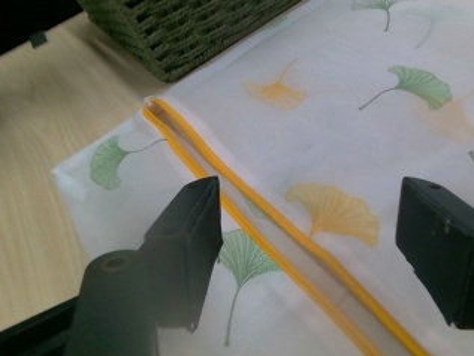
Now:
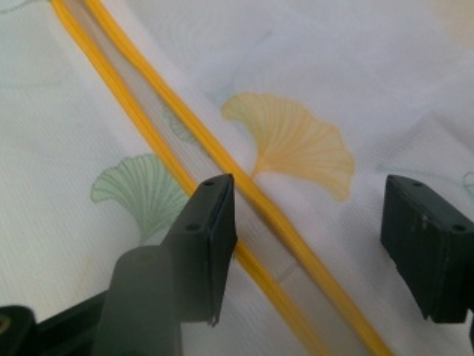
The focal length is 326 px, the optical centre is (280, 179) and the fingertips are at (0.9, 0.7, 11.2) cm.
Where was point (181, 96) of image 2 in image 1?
[256, 190]
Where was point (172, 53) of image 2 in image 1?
[244, 163]
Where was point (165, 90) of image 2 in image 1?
[245, 187]
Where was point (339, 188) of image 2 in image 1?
[370, 238]
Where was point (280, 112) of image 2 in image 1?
[324, 194]
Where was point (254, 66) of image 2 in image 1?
[301, 166]
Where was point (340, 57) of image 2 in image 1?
[359, 155]
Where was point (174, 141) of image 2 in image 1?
[254, 219]
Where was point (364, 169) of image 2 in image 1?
[386, 225]
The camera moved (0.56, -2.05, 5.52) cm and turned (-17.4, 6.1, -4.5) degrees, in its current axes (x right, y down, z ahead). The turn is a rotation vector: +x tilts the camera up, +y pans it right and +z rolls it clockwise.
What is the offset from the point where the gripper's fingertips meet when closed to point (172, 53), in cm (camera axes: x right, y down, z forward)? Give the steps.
Same point in image 1: (244, 163)
Lens distortion: small
Corrected for the turn = (244, 163) rotated by (17.4, -6.1, 4.5) degrees = (210, 53)
Shift in x = 210 − 172 = 38 px
Pixels from centre = 210 − 280 = -70 px
Depth = (focal length × move right − pixels from centre × move ahead) ÷ shift = (326 × 0.56 − (-70) × 5.52) ÷ 38 = (182.56 − (-386.4)) ÷ 38 = 568.96 ÷ 38 = 15.0 cm
Right of the camera = (x − centre x) × depth ÷ focal length = (172 − 280) × 15.0 ÷ 326 = -5.0 cm
Down from the camera = (y − centre y) × depth ÷ focal length = (53 − 179) × 15.0 ÷ 326 = -5.8 cm
From the fingertips = (right, down, depth) − fingertips = (-5.0, -5.8, 15.0) − (0.9, 0.7, 11.2) = (-5.9, -6.5, 3.8) cm
Is that point where the fingertips would close? no
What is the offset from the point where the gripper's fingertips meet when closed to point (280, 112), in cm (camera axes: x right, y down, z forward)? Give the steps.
Same point in image 1: (324, 194)
Lens distortion: small
Corrected for the turn = (324, 194) rotated by (17.4, -6.1, 4.5) degrees = (292, 96)
Shift in y = 96 − 112 = -16 px
Pixels from centre = 96 − 179 = -83 px
Depth = (focal length × move down − pixels from centre × move ahead) ÷ shift = (326 × (-2.05) − (-83) × 5.52) ÷ (-16) = (-668.3 − (-458.16)) ÷ (-16) = -210.14 ÷ (-16) = 13.1 cm
Right of the camera = (x − centre x) × depth ÷ focal length = (280 − 280) × 13.1 ÷ 326 = 0.0 cm
Down from the camera = (y − centre y) × depth ÷ focal length = (112 − 179) × 13.1 ÷ 326 = -2.7 cm
From the fingertips = (right, down, depth) − fingertips = (0.0, -2.7, 13.1) − (0.9, 0.7, 11.2) = (-0.9, -3.4, 1.9) cm
Is that point where the fingertips would close? no
